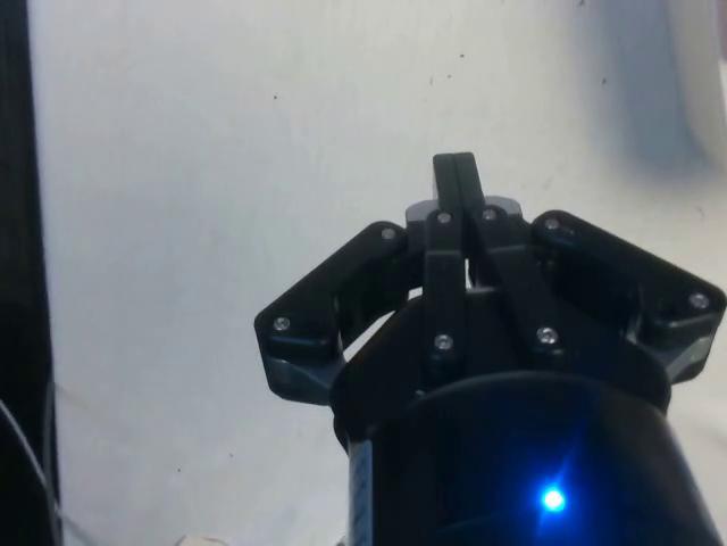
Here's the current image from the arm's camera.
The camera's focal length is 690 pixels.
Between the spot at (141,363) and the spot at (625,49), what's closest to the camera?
Between the spot at (141,363) and the spot at (625,49), the one more in the foreground is the spot at (625,49).
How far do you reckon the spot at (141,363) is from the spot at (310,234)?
A straight line from the spot at (141,363) to the spot at (310,234) would be 223 millimeters long.
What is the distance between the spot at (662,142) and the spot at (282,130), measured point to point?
Taking depth into account, the spot at (662,142) and the spot at (282,130) are 296 millimeters apart.
